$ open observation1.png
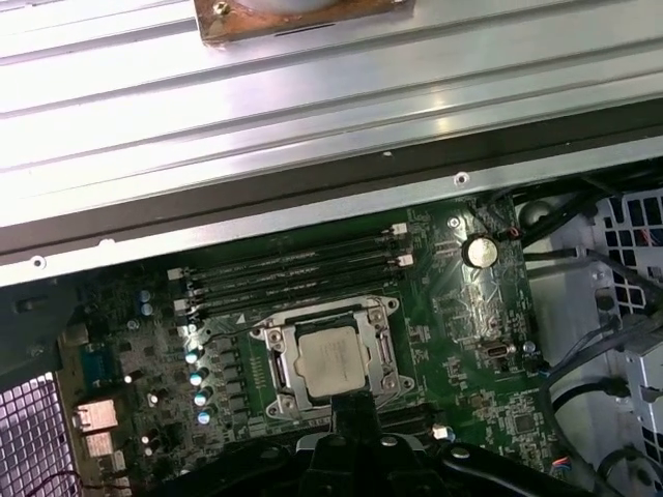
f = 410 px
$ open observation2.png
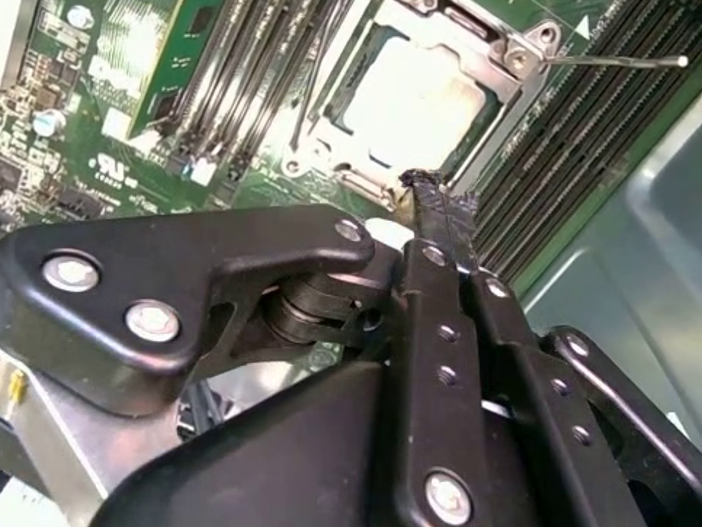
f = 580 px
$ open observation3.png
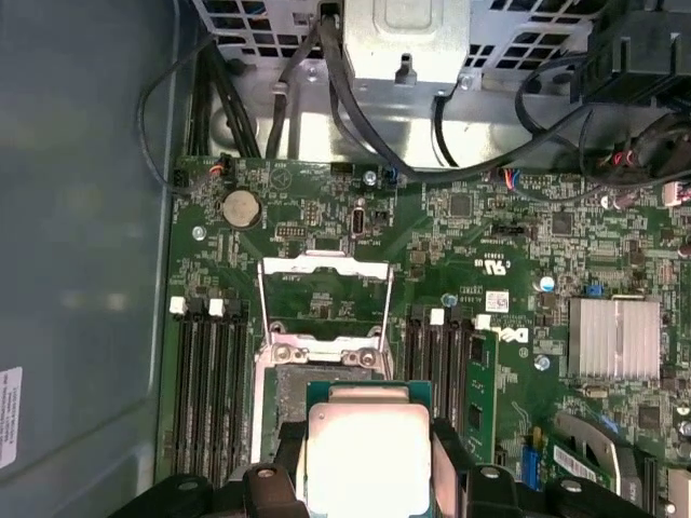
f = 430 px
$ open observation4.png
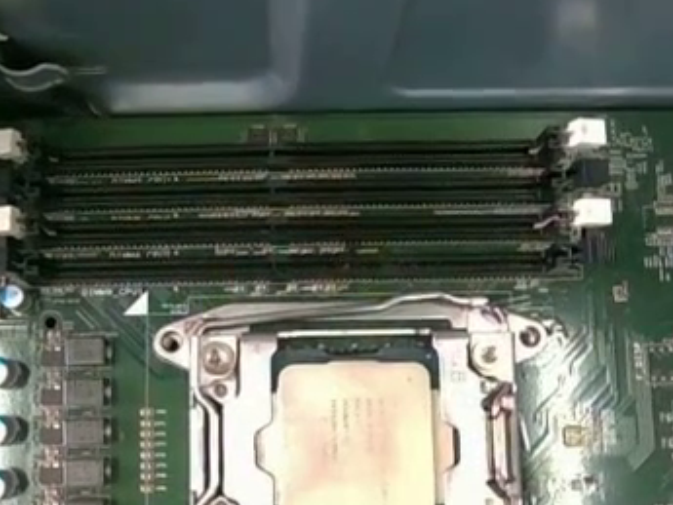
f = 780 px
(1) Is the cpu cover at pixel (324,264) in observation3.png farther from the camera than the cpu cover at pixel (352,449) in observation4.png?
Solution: Yes.
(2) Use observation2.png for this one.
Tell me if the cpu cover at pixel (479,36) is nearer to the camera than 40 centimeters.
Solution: Yes.
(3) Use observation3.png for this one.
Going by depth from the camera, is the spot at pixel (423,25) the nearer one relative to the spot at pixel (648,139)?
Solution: Yes.
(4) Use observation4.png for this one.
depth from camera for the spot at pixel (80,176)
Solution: 20.5 centimeters.
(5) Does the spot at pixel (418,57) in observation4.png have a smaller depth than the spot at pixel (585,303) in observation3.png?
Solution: Yes.
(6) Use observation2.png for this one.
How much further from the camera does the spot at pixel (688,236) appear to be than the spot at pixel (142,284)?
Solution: 11.0 centimeters.
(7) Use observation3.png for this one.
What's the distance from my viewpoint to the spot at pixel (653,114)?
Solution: 24.0 centimeters.
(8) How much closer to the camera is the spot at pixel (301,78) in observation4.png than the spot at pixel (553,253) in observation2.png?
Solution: 4.4 centimeters.
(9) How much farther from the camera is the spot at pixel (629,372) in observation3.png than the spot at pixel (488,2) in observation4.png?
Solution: 5.2 centimeters.
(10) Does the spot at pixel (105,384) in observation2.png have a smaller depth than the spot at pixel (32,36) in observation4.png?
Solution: Yes.
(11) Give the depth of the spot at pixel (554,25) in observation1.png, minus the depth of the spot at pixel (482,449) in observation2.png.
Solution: 22.8 centimeters.
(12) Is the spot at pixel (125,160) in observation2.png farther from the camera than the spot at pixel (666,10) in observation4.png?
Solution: Yes.
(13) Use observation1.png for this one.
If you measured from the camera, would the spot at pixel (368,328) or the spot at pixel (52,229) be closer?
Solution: The spot at pixel (52,229).
